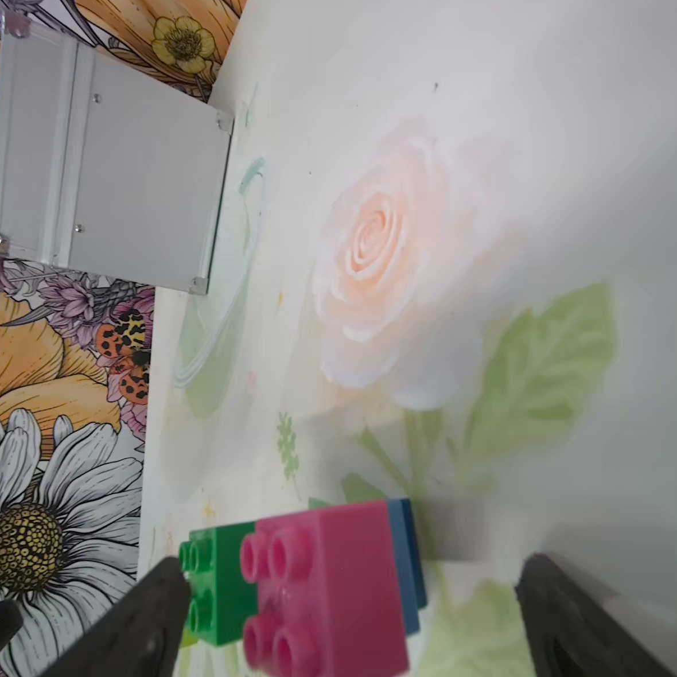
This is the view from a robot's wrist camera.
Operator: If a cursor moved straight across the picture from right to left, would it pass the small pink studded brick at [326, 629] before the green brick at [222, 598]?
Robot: yes
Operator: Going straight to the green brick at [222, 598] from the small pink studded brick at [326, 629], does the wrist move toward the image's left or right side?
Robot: left
